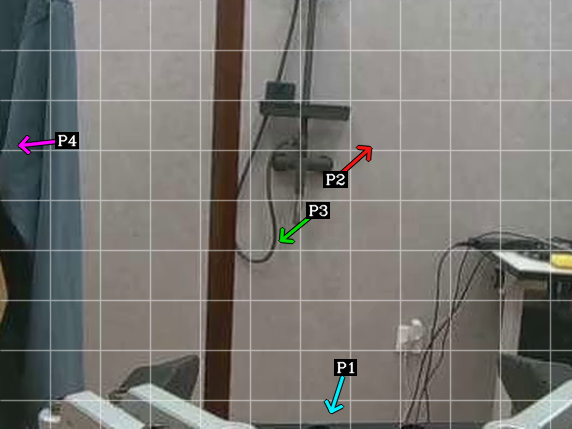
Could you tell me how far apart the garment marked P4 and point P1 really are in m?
1.68 m
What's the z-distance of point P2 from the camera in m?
2.06 m
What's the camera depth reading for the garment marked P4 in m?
0.72 m
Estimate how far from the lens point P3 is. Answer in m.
2.11 m
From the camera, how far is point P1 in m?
2.16 m
